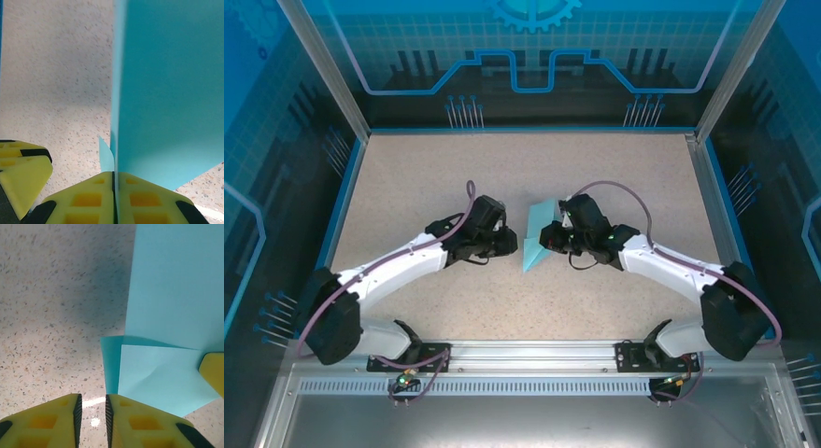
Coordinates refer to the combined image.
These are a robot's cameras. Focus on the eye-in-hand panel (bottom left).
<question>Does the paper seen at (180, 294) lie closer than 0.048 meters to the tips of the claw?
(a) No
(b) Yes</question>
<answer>a</answer>
